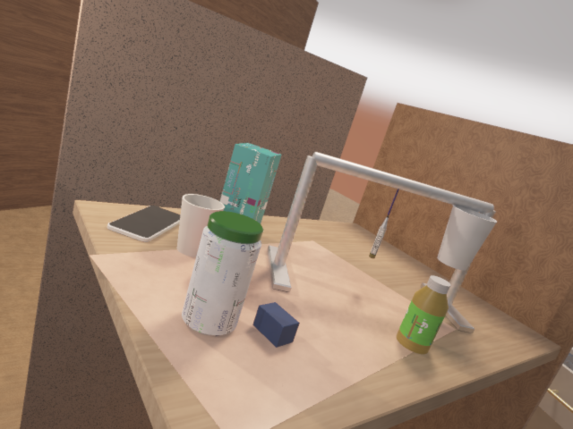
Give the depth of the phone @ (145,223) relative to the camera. approx. 28.0 inches
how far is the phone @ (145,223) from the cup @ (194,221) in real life approx. 5.2 inches
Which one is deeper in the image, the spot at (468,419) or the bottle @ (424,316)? the spot at (468,419)
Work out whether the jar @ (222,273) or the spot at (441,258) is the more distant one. the spot at (441,258)
